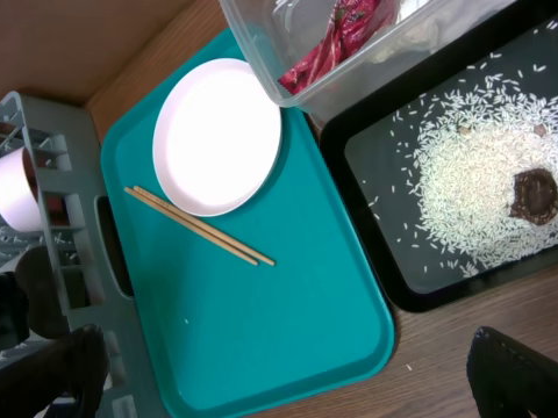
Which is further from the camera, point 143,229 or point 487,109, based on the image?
point 143,229

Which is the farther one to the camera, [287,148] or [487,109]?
[287,148]

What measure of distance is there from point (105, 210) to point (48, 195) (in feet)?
0.24

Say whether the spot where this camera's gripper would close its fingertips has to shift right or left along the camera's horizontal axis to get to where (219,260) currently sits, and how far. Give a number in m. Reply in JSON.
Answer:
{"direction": "left", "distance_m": 0.072}

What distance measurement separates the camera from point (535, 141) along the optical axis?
297mm

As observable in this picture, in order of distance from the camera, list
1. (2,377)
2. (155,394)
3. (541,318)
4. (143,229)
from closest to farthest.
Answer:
1. (2,377)
2. (541,318)
3. (155,394)
4. (143,229)

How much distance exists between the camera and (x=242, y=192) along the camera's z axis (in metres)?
0.43

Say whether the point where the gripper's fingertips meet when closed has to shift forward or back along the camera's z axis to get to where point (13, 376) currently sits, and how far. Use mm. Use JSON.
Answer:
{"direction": "back", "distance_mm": 28}

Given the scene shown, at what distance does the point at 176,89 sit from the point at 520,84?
37.2 centimetres

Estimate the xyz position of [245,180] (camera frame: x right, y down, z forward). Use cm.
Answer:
(-3.7, -3.2, 42.8)

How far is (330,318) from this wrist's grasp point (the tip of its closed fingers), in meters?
0.29

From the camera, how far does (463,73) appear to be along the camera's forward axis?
32.9 cm

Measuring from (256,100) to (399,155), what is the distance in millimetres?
175

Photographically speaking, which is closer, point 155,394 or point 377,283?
point 377,283

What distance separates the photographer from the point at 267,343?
1.334 feet

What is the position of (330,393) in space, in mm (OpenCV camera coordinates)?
(51, 182, 371)

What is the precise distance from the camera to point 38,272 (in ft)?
1.40

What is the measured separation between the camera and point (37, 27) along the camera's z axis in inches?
17.94

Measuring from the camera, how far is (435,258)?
1.084 ft

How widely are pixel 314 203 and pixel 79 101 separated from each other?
42.8cm

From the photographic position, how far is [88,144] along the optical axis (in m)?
0.56

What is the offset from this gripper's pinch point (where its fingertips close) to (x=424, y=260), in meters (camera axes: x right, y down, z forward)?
(0.129, 0.012, 0.240)

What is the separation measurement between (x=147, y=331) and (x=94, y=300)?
2.96 inches

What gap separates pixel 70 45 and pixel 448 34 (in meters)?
0.46

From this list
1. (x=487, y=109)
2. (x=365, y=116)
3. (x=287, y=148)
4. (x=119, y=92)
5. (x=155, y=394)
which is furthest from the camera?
(x=119, y=92)

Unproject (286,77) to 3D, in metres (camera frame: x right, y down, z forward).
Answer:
(0.007, -0.115, 0.327)

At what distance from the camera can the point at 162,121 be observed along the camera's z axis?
1.586 feet
